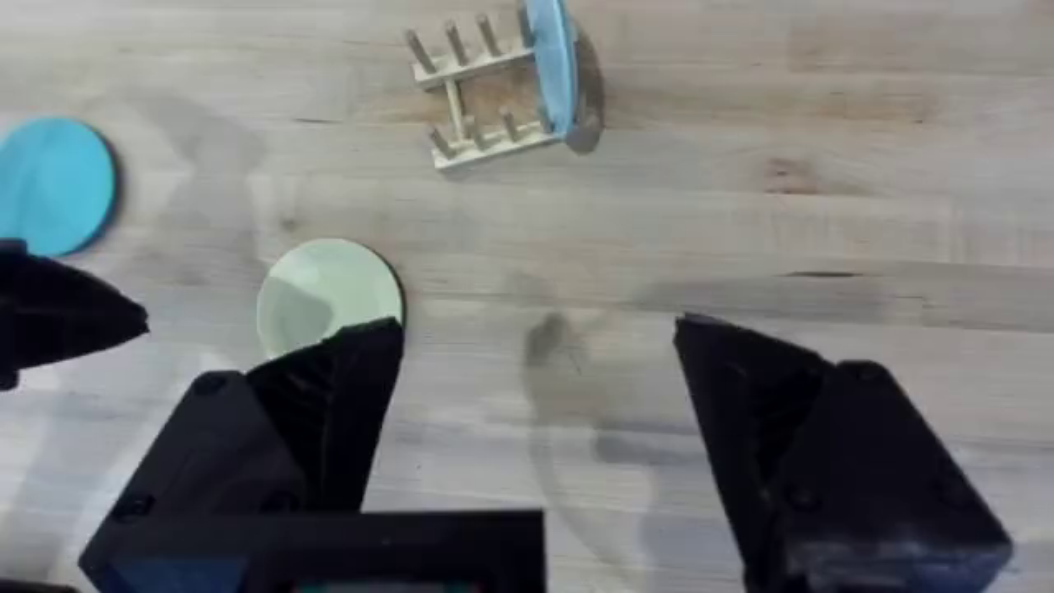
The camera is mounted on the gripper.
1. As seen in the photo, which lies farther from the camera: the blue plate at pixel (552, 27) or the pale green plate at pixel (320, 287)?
pale green plate
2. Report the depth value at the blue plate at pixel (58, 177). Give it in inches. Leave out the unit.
19.3
